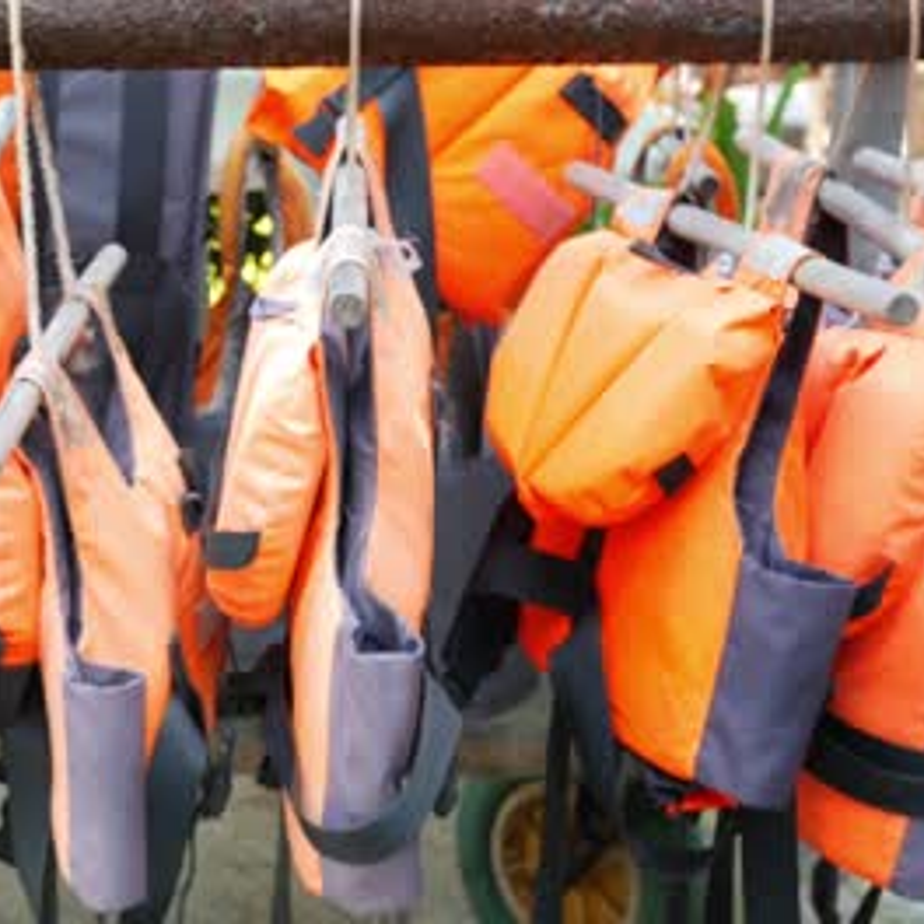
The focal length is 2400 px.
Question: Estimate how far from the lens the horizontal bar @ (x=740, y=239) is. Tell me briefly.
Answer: Looks like 1.94 metres.

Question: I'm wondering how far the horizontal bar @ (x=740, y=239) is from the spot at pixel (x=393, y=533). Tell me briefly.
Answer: Straight line: 0.38 metres.

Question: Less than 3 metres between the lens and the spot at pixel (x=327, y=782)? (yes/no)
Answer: Yes.

